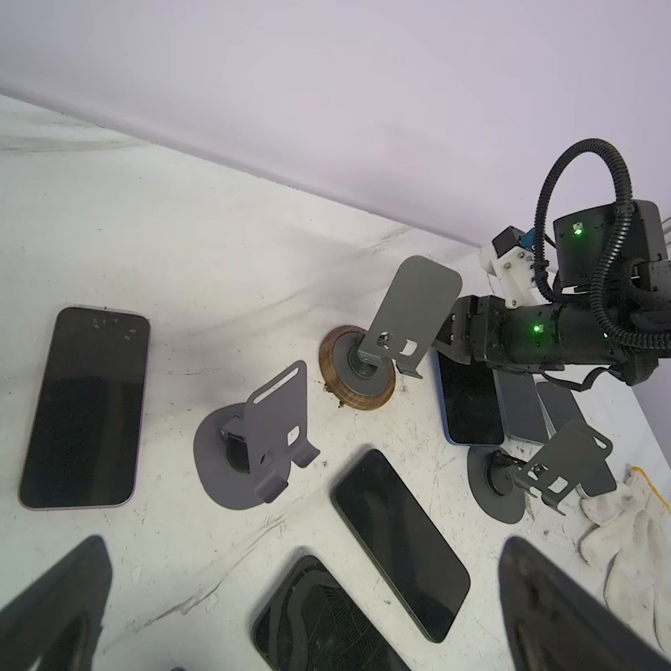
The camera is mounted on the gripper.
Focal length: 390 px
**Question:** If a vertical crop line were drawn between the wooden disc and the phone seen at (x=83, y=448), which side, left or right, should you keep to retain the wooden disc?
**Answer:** Right

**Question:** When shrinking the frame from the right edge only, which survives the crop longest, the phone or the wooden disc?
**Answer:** The phone

